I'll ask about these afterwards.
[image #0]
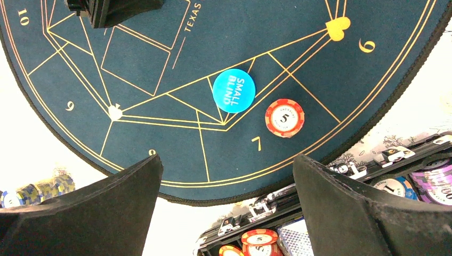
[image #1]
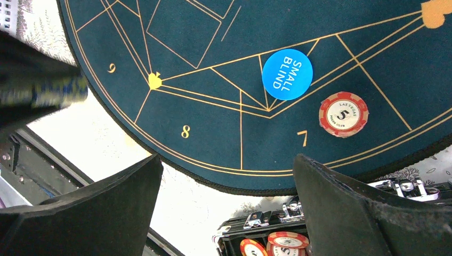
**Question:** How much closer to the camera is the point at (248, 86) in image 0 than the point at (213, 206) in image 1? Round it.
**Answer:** 4 centimeters

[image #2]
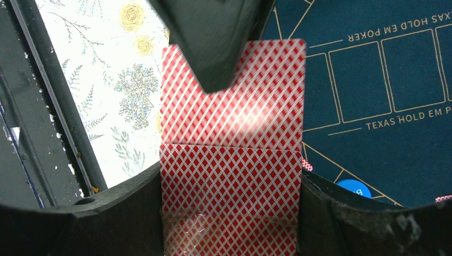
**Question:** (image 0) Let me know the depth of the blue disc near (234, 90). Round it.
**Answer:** approximately 26 centimeters

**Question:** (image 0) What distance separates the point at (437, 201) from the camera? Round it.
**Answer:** approximately 20 centimeters

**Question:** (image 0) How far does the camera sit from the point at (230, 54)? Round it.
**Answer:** approximately 26 centimeters

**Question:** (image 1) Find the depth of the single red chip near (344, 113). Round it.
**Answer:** approximately 21 centimeters

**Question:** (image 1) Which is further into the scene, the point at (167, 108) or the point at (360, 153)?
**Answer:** the point at (167, 108)

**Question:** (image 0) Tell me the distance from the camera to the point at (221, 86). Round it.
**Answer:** approximately 27 centimeters

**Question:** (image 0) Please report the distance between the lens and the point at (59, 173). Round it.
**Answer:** approximately 36 centimeters

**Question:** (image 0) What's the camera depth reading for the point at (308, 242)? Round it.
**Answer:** approximately 25 centimeters

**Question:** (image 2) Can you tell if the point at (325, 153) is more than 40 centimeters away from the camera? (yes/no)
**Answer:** no

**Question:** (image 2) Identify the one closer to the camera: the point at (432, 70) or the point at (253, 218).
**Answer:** the point at (253, 218)

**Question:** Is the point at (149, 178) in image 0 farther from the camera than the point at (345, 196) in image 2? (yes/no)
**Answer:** yes

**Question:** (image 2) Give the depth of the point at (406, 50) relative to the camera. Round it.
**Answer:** approximately 27 centimeters

